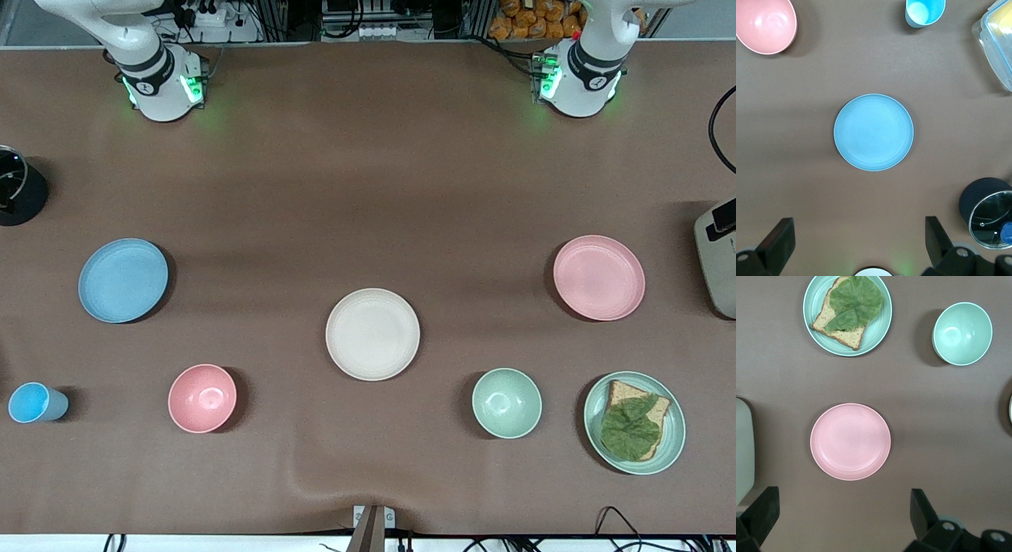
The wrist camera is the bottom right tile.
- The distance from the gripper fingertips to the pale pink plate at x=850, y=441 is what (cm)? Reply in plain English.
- It's 40.5 cm.
